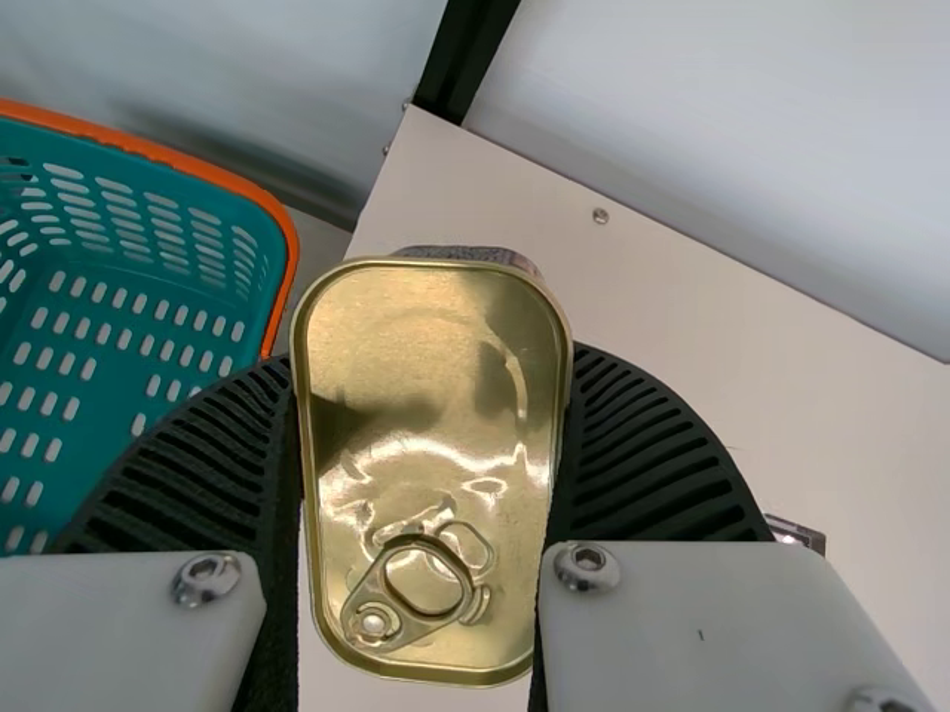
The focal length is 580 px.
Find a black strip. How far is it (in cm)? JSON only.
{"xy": [472, 25], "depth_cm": 36.4}
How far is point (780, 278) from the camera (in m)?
0.577
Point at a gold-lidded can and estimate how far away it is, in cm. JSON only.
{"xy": [434, 362], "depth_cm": 11.3}
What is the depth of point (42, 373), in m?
0.514
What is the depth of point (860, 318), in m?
0.605
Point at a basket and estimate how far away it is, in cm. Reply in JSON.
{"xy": [150, 260], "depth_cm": 53.1}
